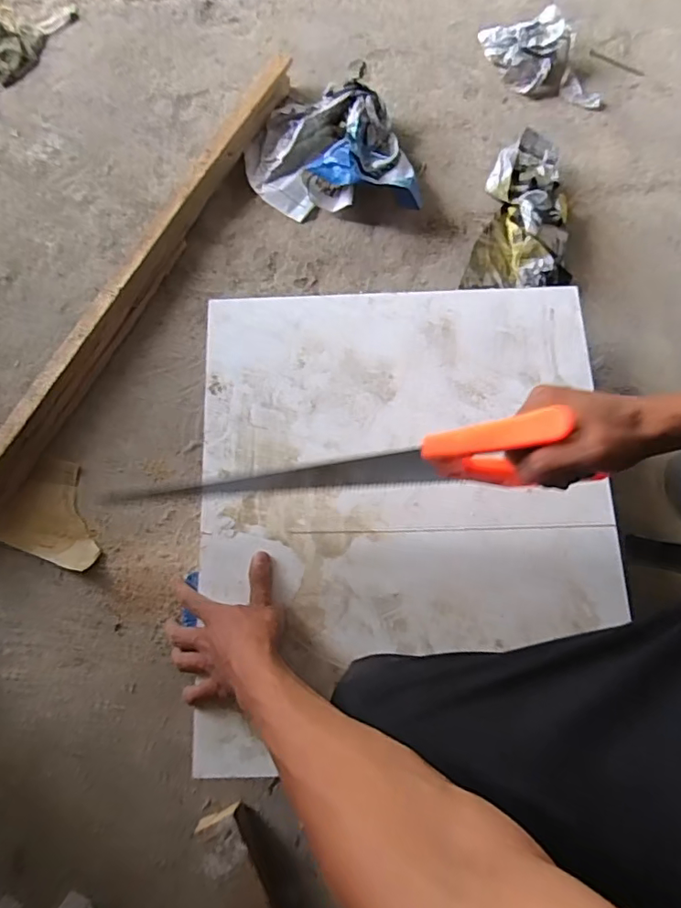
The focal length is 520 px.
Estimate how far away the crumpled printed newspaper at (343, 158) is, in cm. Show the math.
Endpoints: (244, 167), (414, 167)
Actual span ≈ 23.6 cm
Span in pixels = 414 − 244 = 170 px
Distance = focal length × actual span / span in pixels = 520 × 23.6 / 170 = 72.2 cm
